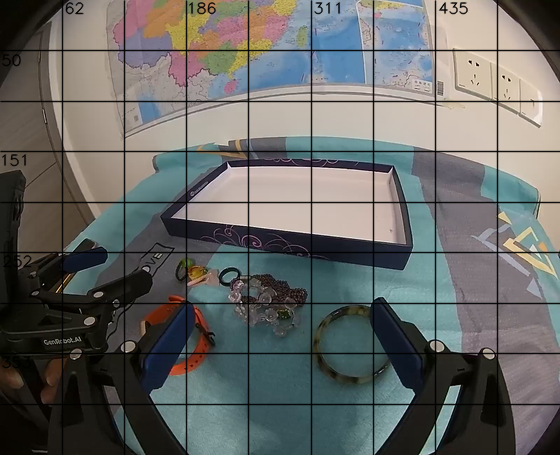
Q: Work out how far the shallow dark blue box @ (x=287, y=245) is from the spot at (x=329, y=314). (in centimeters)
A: approx 8.0 centimetres
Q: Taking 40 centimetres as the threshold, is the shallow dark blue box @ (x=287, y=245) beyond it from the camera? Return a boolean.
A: False
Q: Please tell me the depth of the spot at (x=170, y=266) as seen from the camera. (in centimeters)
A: 22.7 centimetres from the camera.
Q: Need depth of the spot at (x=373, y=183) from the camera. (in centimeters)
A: The spot at (x=373, y=183) sits about 30.5 centimetres away.
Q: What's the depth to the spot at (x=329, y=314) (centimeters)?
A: It's 15.5 centimetres away.
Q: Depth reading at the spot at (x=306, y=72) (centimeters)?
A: Approximately 30.7 centimetres.
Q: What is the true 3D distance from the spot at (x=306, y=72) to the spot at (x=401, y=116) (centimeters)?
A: They're about 19.5 centimetres apart.
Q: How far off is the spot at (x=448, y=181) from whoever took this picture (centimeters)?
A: Looks like 31.1 centimetres.
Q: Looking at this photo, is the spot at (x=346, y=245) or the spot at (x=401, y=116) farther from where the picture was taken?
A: The spot at (x=401, y=116), I'd say.
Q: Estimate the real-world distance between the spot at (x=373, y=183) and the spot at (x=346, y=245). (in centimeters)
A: It comes to 17.7 centimetres.
